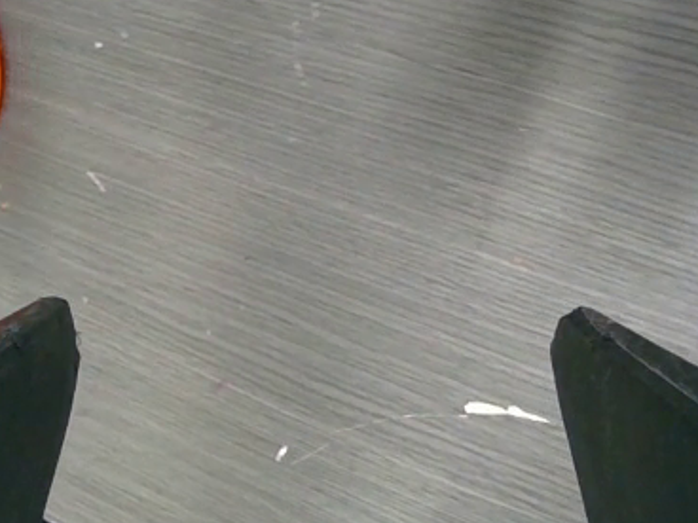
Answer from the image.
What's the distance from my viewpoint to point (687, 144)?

Approximately 22.5 cm

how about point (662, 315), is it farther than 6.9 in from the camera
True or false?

True

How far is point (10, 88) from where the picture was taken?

Approximately 30.2 cm

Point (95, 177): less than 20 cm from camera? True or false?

False

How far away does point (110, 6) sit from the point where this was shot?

Approximately 27.5 cm

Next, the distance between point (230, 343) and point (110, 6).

Approximately 12.8 cm

